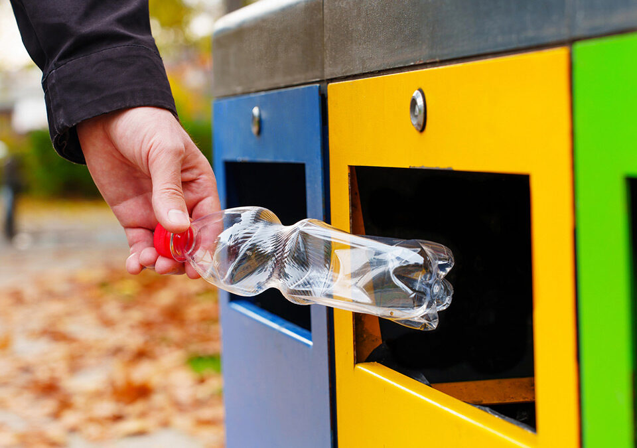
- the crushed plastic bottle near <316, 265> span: 22.8 cm
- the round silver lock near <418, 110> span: 2.7 cm
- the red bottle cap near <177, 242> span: 3.0 cm
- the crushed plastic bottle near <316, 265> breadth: 6.1 cm
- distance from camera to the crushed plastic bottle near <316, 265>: 87.6 cm
